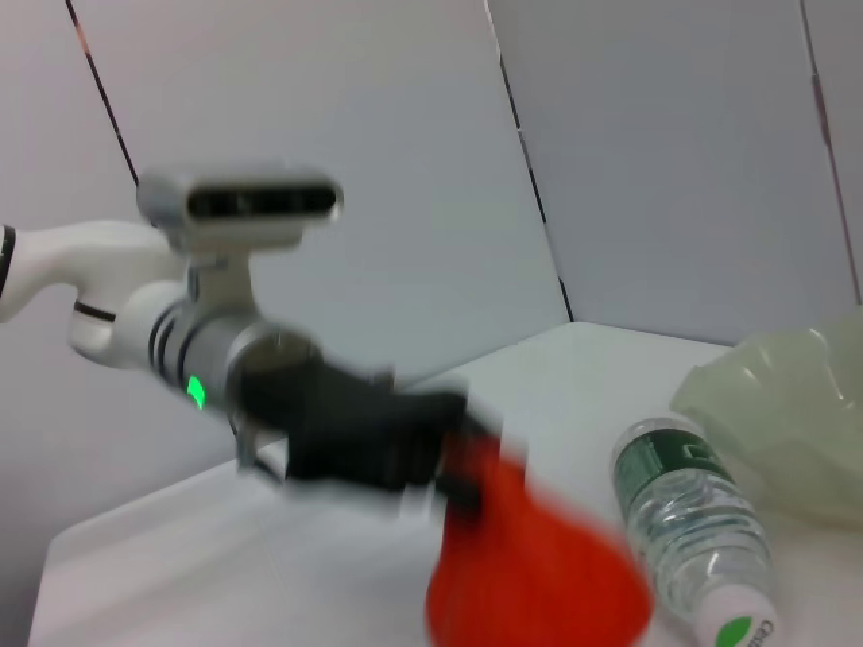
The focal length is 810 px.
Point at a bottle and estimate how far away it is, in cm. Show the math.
Pixel: (696, 535)
Edges: (646, 567), (752, 511)
Span in pixels = sqrt((752 - 646)^2 + (567 - 511)^2) = 120 px
Physical span: about 5.3 cm
Distance = focal length * physical span / span in pixels = 810 * 5.3 / 120 = 35.8 cm
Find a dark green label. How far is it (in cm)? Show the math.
Pixel: (661, 452)
Edges: (613, 483), (710, 450)
Span in pixels = sqrt((710 - 613)^2 + (483 - 450)^2) = 102 px
Physical span: about 5.6 cm
Distance = focal length * physical span / span in pixels = 810 * 5.6 / 102 = 44.5 cm
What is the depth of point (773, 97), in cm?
58.1
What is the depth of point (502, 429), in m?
0.68
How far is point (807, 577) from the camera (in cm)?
38.9
